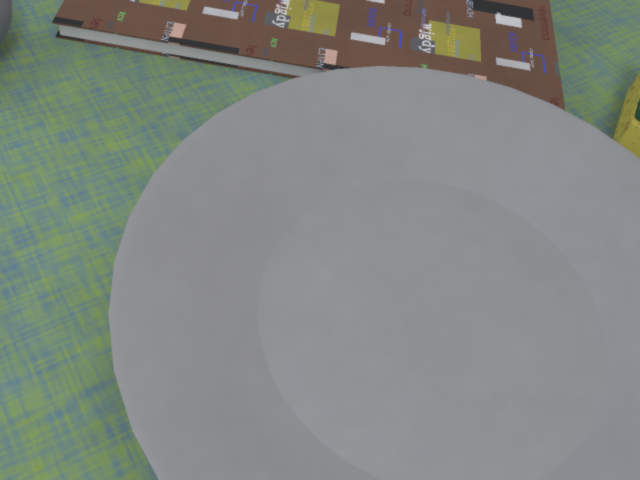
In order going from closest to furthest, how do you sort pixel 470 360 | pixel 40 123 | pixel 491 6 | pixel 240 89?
pixel 470 360, pixel 40 123, pixel 240 89, pixel 491 6

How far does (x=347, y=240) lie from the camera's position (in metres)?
0.279

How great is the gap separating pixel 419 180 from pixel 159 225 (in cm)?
11.6

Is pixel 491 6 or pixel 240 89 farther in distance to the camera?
pixel 491 6

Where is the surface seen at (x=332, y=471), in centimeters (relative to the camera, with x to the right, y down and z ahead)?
(0.4, 7.4, 22.2)

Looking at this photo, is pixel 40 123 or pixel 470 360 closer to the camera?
pixel 470 360

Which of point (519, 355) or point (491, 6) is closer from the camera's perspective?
point (519, 355)

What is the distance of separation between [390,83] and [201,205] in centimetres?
10.6

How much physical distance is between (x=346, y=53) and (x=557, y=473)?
0.211 metres

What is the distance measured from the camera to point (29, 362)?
0.237 metres

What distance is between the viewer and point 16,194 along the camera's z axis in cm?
27.6

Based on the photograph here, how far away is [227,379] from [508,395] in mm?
100

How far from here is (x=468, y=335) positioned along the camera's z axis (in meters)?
0.260

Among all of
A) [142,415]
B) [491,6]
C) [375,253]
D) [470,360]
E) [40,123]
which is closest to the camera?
[142,415]

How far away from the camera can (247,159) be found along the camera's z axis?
11.08 inches

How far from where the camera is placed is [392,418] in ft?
0.777

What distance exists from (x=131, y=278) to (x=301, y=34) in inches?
6.57

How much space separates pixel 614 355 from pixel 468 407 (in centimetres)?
6.4

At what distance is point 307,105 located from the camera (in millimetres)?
298

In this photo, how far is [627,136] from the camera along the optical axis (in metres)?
0.317

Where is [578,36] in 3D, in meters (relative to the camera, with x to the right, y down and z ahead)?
(0.144, -0.114, 0.386)

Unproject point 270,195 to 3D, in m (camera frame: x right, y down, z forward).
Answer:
(-0.020, -0.018, 0.281)

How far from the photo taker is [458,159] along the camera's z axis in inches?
12.08
